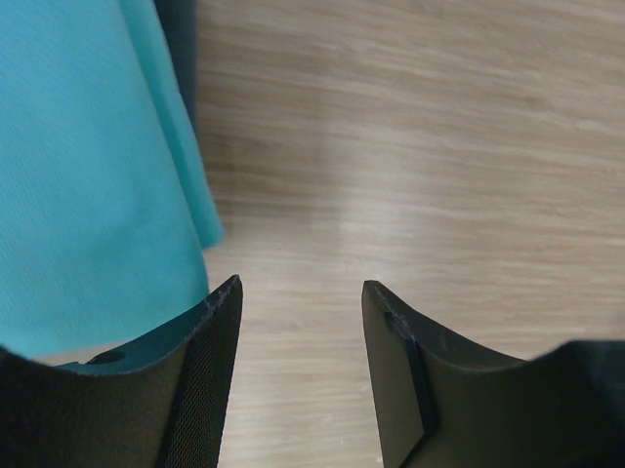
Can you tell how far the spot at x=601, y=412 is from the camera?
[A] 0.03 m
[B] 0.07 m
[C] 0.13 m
A
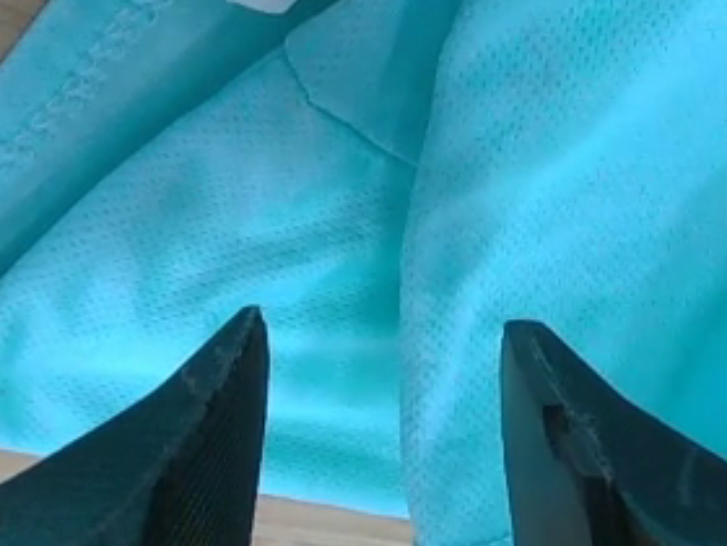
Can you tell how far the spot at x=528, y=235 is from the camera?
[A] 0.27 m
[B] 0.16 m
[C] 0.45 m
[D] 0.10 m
B
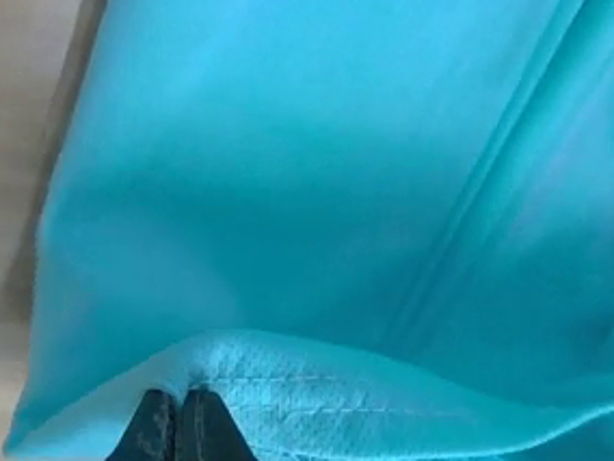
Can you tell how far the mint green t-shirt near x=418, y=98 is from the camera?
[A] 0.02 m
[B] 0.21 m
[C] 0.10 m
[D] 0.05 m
B
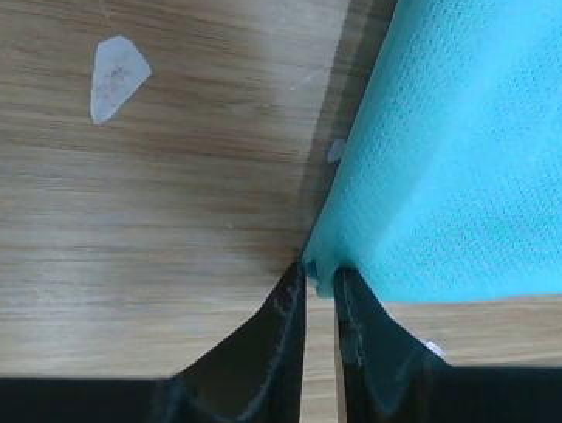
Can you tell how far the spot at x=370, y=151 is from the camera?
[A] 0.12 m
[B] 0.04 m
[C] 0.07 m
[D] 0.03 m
A
